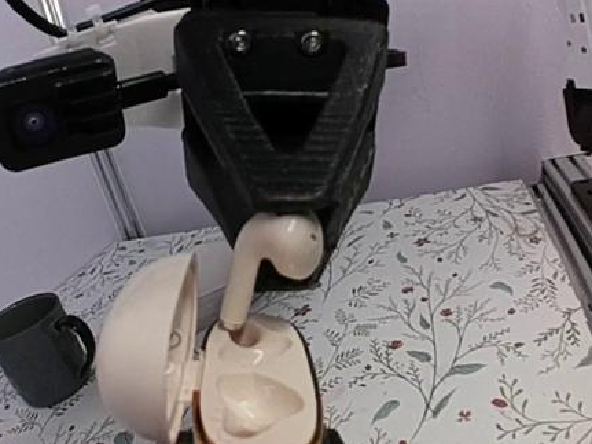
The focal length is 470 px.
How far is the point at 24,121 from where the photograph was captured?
14.0 centimetres

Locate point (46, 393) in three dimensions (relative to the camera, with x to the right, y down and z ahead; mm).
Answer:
(-236, 167, 384)

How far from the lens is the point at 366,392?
32.7 cm

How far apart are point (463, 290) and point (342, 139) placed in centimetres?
34.6

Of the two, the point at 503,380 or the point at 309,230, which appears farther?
the point at 503,380

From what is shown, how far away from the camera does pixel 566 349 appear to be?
0.30 metres

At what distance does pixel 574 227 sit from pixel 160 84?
0.48 m

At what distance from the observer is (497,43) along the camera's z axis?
1.901 feet

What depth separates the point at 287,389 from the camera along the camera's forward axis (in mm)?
77

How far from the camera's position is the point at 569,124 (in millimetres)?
403

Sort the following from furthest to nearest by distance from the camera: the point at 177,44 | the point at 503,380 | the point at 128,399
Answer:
1. the point at 503,380
2. the point at 177,44
3. the point at 128,399

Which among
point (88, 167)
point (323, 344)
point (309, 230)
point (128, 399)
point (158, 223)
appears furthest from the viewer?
point (158, 223)

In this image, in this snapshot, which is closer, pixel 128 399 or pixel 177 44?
pixel 128 399

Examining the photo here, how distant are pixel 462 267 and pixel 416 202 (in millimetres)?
192

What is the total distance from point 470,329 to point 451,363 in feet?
0.14

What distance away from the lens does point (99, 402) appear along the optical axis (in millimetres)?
386

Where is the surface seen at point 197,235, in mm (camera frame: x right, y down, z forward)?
(-161, 23, 751)

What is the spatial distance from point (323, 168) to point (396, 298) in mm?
351

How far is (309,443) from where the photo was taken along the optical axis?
6.8cm

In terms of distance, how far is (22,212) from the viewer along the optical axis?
649 millimetres

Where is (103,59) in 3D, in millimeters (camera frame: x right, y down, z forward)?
(-65, -56, 145)

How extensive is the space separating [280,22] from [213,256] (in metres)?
0.46

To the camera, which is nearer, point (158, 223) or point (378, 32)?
point (378, 32)
